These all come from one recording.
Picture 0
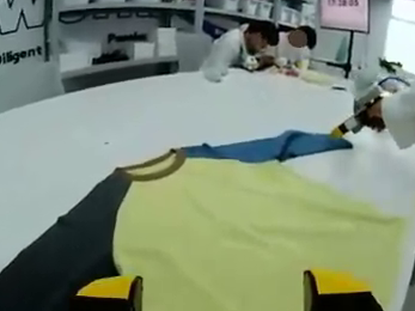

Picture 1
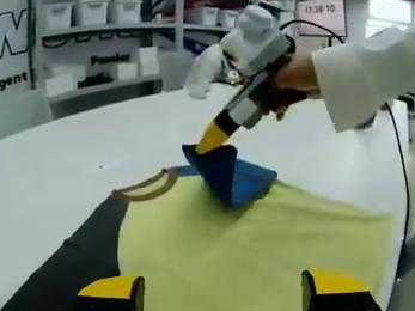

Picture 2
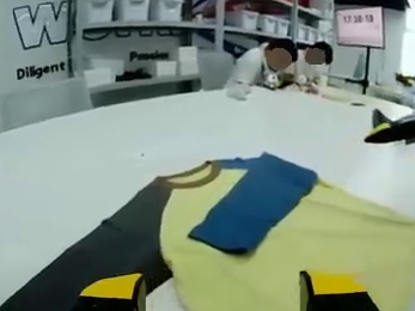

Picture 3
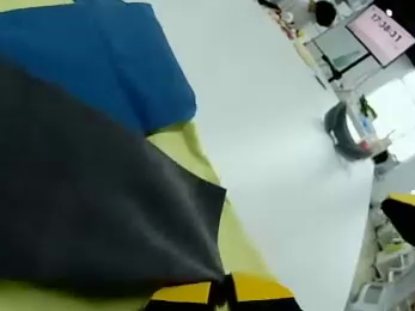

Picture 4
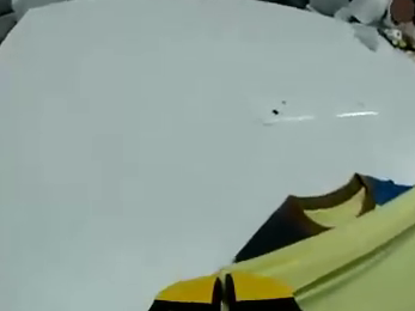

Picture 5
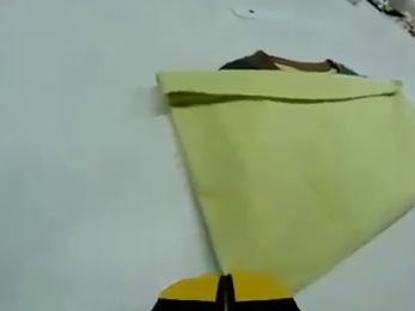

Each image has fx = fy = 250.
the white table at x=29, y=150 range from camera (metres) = 0.15
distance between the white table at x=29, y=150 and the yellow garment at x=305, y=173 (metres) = 0.20
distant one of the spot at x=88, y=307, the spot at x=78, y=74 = spot at x=78, y=74
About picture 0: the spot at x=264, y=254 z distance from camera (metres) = 0.28
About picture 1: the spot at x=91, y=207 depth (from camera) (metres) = 0.41
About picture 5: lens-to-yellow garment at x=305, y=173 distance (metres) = 0.18
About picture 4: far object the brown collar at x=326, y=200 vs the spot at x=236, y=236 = brown collar at x=326, y=200
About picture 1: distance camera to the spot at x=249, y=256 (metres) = 0.31
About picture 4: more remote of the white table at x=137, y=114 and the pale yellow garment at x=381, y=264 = white table
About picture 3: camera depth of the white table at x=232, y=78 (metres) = 0.31
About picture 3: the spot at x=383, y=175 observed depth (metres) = 4.46
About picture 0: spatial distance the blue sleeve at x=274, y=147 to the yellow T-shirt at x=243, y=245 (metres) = 0.29
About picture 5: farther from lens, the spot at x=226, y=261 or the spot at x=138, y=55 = spot at x=138, y=55
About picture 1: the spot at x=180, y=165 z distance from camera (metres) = 0.55
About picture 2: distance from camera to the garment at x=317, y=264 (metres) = 0.27
